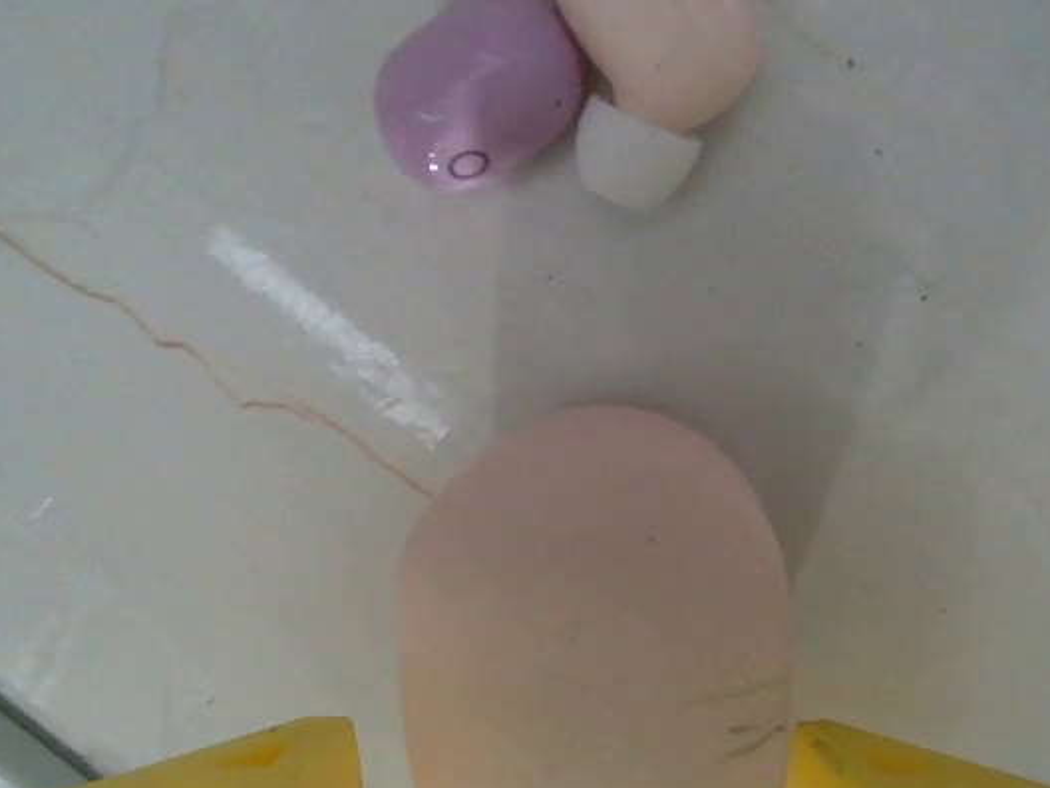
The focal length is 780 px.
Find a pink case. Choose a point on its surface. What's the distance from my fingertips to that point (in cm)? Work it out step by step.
Where the fingertips would meet: at (572, 757), depth ≈ 9.4 cm
Pink case: at (595, 667), depth ≈ 7.5 cm
Ahead = object depth - fingertip depth = 7.5 - 9.4 = -1.9 cm
Right of the fingertips ≈ 0.2 cm
Down from the fingertips ≈ -1.6 cm
Distance = √(ahead² + right² + down²) = √((-1.9)² + 0.2² + (-1.6)²) = 2.5 cm
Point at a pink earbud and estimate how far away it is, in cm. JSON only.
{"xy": [655, 60], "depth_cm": 7.2}
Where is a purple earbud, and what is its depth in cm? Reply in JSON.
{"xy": [476, 90], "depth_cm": 7.5}
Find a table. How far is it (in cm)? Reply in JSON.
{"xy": [1023, 398], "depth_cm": 8.4}
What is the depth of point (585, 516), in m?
0.07
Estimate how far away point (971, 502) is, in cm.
8.8
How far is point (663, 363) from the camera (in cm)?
9.0
